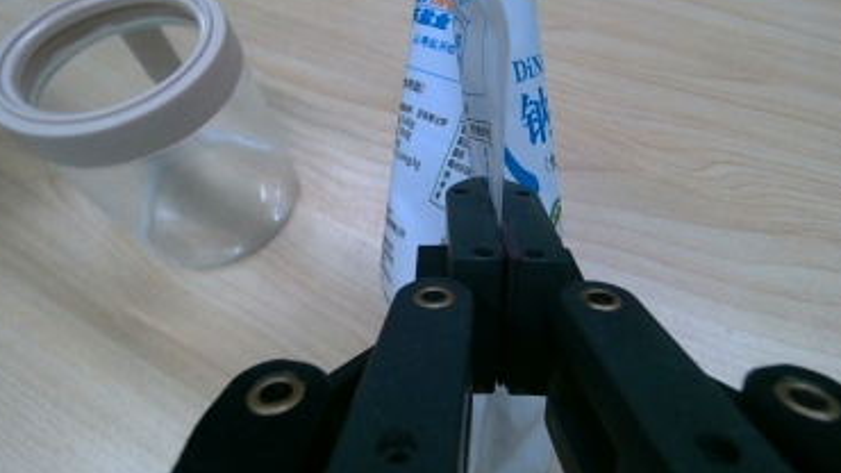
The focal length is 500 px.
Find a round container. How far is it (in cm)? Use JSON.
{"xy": [157, 133], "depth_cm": 15.4}
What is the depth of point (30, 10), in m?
0.336
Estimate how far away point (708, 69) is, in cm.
28.1
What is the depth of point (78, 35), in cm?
18.4
